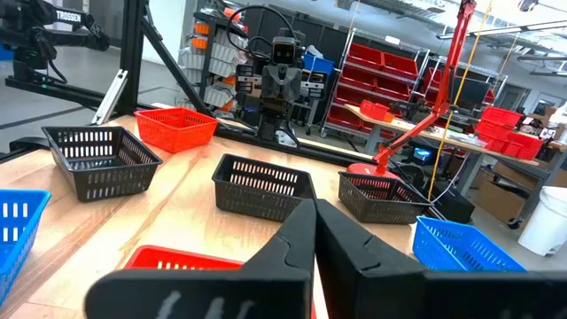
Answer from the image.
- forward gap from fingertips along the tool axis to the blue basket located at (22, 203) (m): 0.139
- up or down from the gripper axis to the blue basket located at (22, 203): down
